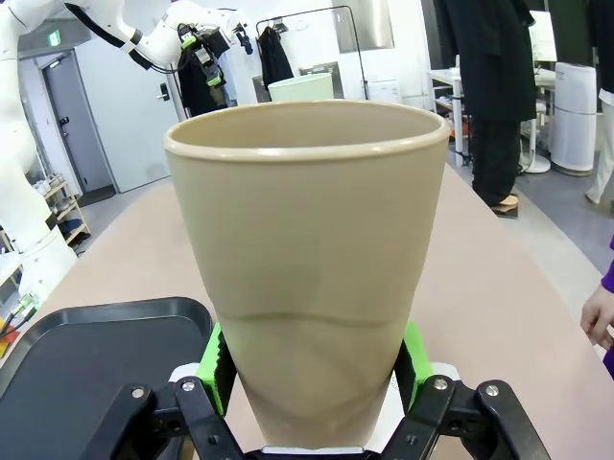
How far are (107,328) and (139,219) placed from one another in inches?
11.47

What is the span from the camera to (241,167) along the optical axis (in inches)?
2.37

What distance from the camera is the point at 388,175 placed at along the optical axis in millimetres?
64

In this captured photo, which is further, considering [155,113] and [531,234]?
[155,113]

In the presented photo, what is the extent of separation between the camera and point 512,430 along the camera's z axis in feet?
0.229

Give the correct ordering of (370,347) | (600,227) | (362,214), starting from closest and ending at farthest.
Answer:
(362,214)
(370,347)
(600,227)

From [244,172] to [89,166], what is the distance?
16.969ft

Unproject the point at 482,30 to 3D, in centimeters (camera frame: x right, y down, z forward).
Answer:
(83.5, -102.9, 135.5)

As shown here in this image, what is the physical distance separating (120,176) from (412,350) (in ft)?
14.765

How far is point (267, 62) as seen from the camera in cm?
324.1

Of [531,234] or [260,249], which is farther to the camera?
[531,234]

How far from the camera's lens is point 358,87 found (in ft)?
11.854

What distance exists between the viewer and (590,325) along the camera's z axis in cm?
32.5

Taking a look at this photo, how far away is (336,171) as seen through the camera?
0.060 metres

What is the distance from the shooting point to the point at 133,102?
134.55 inches

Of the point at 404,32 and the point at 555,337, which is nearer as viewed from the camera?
the point at 555,337

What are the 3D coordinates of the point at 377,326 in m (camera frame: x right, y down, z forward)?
(0.017, 0.023, 0.090)

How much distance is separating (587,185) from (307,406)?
109.41 inches

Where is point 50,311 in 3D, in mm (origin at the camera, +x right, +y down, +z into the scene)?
(-335, 93, 350)

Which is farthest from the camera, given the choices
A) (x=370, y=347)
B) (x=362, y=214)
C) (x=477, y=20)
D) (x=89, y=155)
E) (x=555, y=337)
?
(x=89, y=155)

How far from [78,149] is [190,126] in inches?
203.17

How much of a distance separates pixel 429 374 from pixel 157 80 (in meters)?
4.101

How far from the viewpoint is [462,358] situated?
0.210 metres
